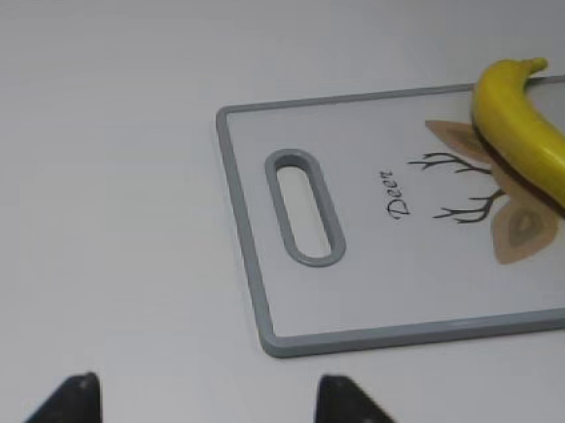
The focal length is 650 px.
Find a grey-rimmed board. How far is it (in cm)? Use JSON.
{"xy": [447, 253], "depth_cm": 42.2}
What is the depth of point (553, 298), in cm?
40.0
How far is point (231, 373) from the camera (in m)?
0.377
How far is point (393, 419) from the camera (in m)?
0.099
